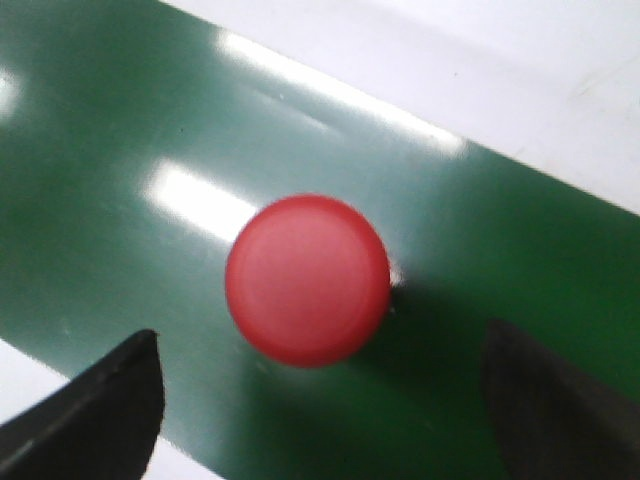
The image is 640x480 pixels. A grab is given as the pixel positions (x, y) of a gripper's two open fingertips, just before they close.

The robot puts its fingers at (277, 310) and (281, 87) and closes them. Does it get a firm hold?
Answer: No

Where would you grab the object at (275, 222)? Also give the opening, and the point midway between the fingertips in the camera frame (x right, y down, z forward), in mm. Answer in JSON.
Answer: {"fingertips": [[284, 394], [353, 177]], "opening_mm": 60, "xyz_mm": [1, 14, 130]}

